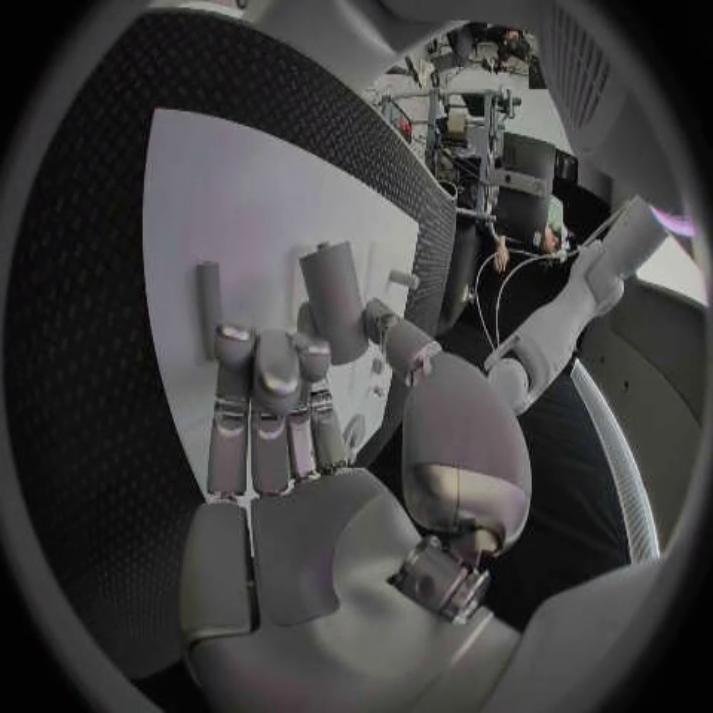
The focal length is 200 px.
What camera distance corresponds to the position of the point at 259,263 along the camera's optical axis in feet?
0.446

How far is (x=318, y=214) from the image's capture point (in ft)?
0.538

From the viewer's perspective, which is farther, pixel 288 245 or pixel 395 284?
pixel 395 284

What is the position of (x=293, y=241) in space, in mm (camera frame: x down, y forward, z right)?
(-76, 153, -48)

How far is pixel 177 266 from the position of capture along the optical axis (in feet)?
0.296

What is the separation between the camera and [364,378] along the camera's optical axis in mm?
330

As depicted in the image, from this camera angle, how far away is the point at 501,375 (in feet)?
0.936

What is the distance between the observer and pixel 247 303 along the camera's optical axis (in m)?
0.138

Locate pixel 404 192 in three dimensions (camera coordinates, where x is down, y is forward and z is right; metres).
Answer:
(-0.206, 0.269, 0.085)

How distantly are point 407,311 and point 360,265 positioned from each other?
209 millimetres

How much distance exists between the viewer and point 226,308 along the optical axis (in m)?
0.126

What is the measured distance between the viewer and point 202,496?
0.142 meters

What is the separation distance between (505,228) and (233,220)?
4.393 ft

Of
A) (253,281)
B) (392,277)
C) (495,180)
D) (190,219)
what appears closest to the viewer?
(190,219)

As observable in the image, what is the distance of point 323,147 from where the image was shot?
14.1 cm

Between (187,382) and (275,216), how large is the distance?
0.388 ft

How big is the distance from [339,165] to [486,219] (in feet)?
3.827

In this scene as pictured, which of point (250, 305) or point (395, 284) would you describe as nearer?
point (250, 305)

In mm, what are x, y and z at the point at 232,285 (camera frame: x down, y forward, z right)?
(-40, 125, -84)

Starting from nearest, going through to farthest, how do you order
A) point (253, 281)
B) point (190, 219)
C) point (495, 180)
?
point (190, 219), point (253, 281), point (495, 180)

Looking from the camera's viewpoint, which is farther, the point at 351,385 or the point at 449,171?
the point at 449,171

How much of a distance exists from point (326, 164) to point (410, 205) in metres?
0.202

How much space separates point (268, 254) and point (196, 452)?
0.142 m
